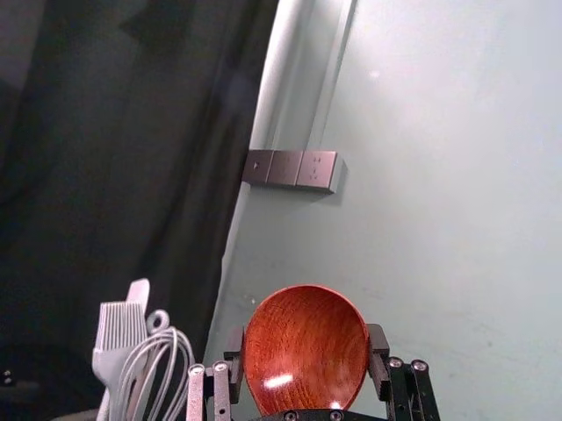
(1) Please give distance of the point at [35, 68] from the point at [87, 374]. [centimeters] Use a full sentence.
Solution: From the point at [35, 68] to the point at [87, 374] it is 58.0 centimeters.
(2) Please give distance of the point at [539, 180] from the point at [482, 32]. [centimeters] Use a full sentence.
Solution: From the point at [539, 180] to the point at [482, 32] it is 32.8 centimeters.
(3) Please give distance of the point at [332, 260] from the point at [30, 325]. [centimeters] Use a full sentence.
Solution: From the point at [332, 260] to the point at [30, 325] it is 63.1 centimeters.
(4) Estimate depth: the point at [332, 260]. [centimeters] Use a full sentence.
Solution: The point at [332, 260] has a depth from the camera of 75.0 centimeters.
(5) I want to know how far the point at [539, 180] is from the camera. [centimeters] Use a full sentence.
Solution: The point at [539, 180] has a depth from the camera of 57.6 centimeters.
